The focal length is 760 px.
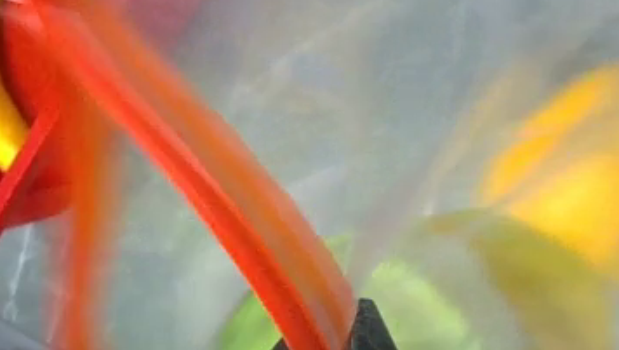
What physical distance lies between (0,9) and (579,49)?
1.478 feet

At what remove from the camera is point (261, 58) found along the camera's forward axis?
0.46 metres

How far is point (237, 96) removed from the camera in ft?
1.57

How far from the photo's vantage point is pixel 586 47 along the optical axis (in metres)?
0.34

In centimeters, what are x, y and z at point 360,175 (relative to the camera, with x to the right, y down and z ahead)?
(3.0, 0.0, 42.8)

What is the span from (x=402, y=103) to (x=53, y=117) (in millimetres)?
214

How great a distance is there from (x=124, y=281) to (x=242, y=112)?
176mm

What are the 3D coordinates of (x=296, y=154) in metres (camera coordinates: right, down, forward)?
(-0.007, -0.012, 0.454)

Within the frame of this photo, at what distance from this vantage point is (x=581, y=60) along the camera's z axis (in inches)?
13.61

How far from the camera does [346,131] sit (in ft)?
1.41

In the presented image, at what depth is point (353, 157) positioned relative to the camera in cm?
42.9

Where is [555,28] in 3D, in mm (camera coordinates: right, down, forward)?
(116, -69, 352)

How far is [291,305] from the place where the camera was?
4.48 inches

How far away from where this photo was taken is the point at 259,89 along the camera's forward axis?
46.6cm

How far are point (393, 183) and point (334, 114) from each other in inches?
2.13

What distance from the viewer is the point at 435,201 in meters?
0.40

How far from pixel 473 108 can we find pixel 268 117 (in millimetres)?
136

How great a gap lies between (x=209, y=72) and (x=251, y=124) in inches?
1.82
